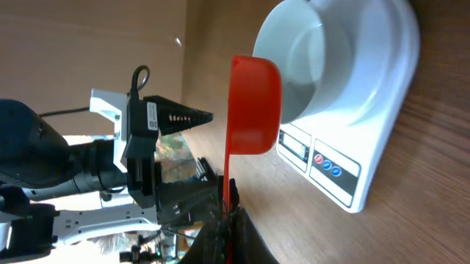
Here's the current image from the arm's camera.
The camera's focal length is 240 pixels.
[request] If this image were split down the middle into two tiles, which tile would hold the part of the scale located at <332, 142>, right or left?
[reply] right
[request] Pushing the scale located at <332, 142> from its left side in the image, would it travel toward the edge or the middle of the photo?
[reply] the edge
